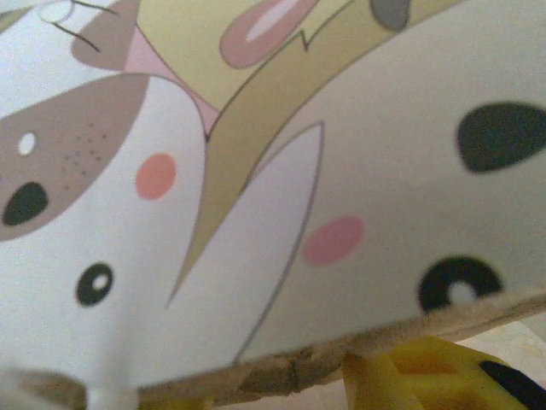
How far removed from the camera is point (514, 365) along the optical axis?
37.9 centimetres

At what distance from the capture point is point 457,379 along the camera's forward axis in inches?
2.29

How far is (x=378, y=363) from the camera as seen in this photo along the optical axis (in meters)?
0.064

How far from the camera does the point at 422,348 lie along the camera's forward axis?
0.232 feet

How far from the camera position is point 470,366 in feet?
0.202

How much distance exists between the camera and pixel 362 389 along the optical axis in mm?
71

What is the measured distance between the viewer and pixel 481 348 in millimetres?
371

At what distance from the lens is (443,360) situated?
67mm
